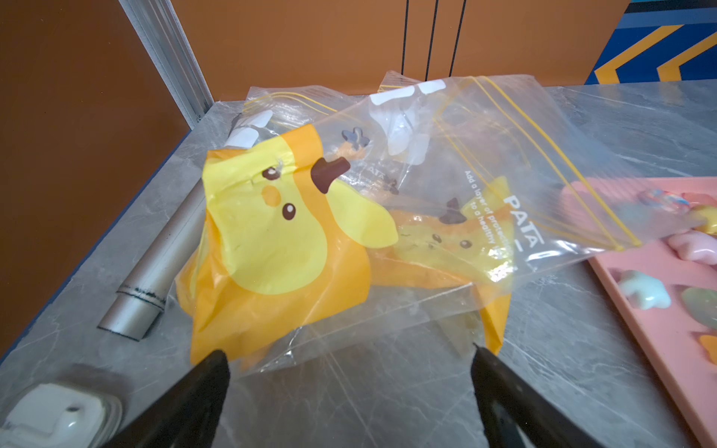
<question>With respect to the gripper, is the ziploc bag at pixel (376,193) located on the left or on the right?</question>
<answer>Confirmed: right.</answer>
<question>distance gripper fingertips→the silver metal cylinder, in millimetres?</question>
<answer>Looks like 151 mm.</answer>
<question>How far ahead, along the approach direction, is the ziploc bag at pixel (376,193) from the gripper fingers, in millimetres?</question>
<answer>72 mm forward.</answer>
